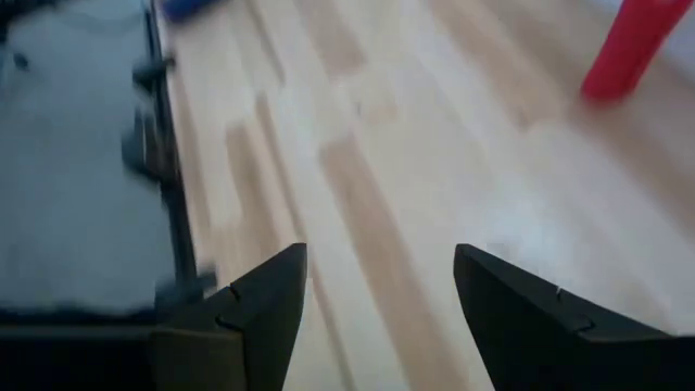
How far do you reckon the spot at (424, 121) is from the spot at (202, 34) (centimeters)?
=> 33.2 centimeters
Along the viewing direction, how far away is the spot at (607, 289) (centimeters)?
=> 24.7 centimeters
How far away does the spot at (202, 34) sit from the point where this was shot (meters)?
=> 0.469 meters
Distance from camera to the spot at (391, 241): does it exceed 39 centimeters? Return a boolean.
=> false
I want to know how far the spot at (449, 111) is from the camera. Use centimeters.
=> 33.5 centimeters
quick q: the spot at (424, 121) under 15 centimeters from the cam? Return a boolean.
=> false
